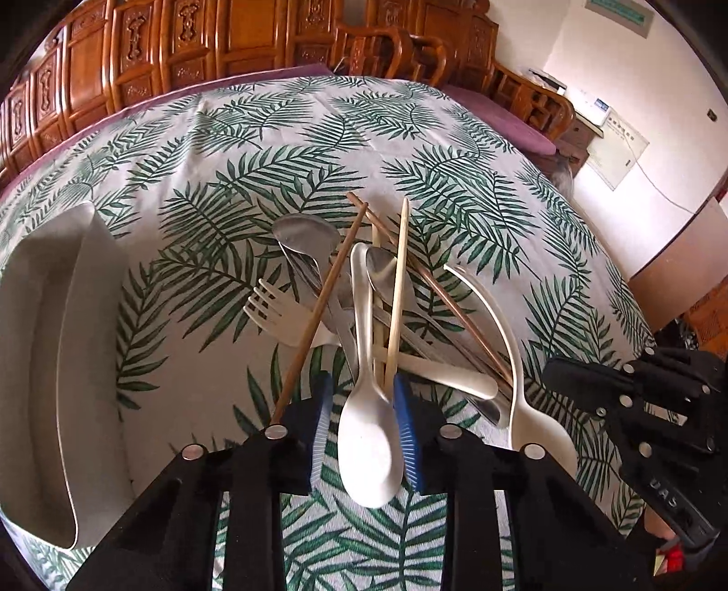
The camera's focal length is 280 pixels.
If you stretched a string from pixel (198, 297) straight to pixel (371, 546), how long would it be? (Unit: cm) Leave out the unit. 17.2
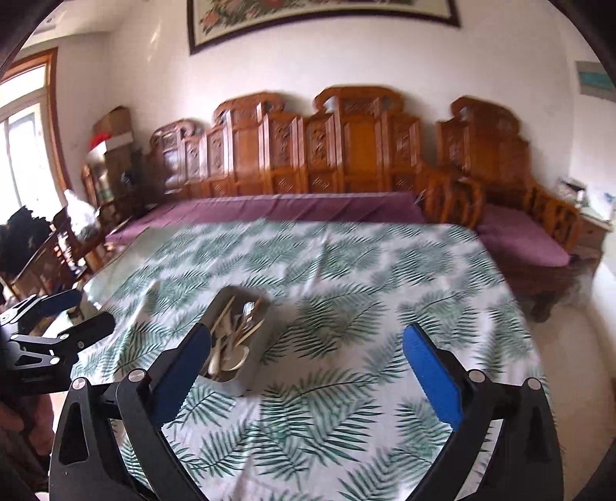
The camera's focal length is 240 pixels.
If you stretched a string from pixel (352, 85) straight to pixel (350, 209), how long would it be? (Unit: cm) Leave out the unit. 76.3
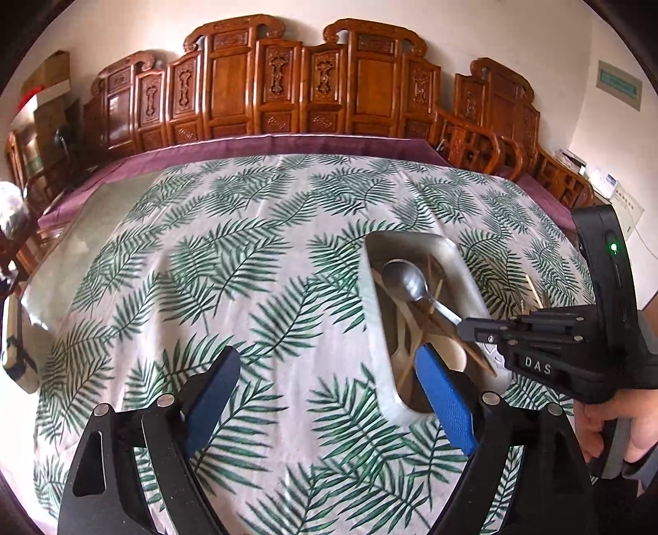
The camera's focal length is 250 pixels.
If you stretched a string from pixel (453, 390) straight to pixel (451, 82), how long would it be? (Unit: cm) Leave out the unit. 152.5
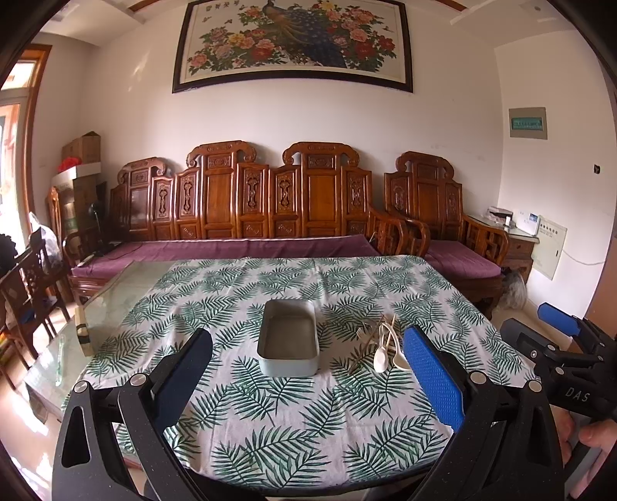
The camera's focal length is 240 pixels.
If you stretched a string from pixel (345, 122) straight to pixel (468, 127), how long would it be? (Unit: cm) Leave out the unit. 110.5
